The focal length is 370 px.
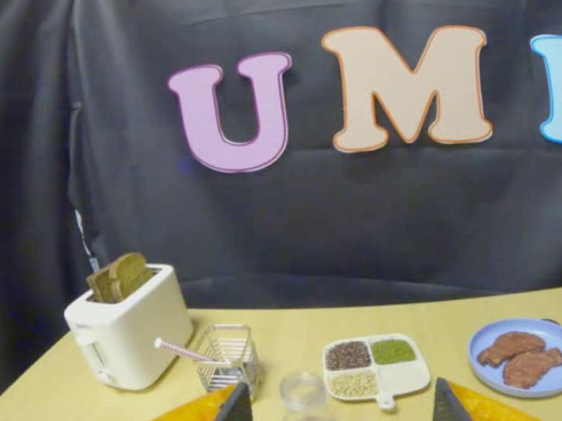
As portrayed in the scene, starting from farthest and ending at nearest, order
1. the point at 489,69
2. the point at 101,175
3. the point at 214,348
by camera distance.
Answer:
the point at 101,175, the point at 489,69, the point at 214,348

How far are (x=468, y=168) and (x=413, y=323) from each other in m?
0.408

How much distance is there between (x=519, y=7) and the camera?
63.7cm

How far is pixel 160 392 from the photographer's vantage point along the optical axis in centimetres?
50.8

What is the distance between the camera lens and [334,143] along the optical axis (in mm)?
806

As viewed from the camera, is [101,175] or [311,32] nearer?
[311,32]

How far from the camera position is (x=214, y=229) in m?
0.917

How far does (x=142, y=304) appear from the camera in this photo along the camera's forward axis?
1.748ft

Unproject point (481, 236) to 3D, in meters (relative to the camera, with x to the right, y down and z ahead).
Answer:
(0.456, 0.062, 0.770)

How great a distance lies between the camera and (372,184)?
0.808 meters

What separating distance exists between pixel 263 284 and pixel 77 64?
2.928ft

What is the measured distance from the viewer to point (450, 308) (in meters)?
0.658

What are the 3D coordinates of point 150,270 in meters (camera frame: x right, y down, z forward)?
(-0.241, 0.118, 0.649)

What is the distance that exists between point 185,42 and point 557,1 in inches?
36.88

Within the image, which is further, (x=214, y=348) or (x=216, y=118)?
(x=216, y=118)

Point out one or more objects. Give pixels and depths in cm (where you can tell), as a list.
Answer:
- small wire basket (226, 356)
- white toaster (128, 339): 49.0 cm

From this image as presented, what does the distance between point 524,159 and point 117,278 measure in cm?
86.3

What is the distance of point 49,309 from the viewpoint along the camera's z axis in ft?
2.695
